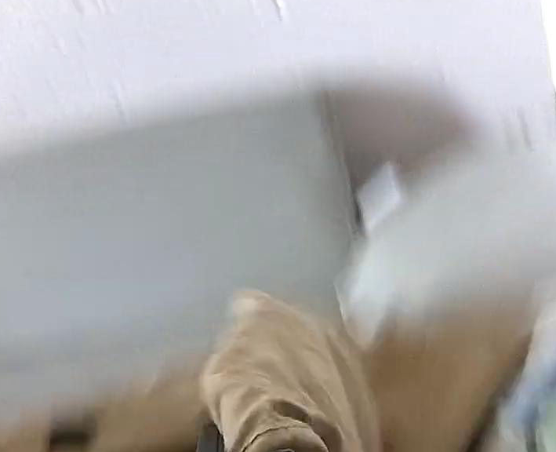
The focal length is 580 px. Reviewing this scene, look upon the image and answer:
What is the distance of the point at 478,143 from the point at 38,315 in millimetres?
661

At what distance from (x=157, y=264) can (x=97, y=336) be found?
11.3cm

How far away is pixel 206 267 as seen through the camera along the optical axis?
0.703 metres

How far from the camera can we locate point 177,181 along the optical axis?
28.16 inches

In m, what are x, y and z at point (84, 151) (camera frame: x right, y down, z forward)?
(-0.246, -0.101, 0.731)

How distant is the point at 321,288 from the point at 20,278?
38.9cm

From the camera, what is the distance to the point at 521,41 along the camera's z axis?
794mm

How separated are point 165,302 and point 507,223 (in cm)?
40.7

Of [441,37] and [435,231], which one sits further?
[441,37]

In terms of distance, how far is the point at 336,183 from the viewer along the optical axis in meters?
0.700

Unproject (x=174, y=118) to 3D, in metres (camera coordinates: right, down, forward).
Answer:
(-0.127, -0.136, 0.725)

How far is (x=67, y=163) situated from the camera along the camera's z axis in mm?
731

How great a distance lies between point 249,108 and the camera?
718mm

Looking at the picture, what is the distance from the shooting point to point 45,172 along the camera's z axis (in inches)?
28.86

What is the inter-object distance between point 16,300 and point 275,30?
19.83 inches

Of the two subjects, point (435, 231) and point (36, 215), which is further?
point (36, 215)

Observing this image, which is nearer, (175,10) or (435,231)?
(435,231)

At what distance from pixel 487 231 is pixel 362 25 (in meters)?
0.396

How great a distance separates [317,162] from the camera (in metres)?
0.704

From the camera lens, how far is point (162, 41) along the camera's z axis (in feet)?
2.598

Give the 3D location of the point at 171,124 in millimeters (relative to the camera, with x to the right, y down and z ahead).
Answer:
(-131, -129, 724)
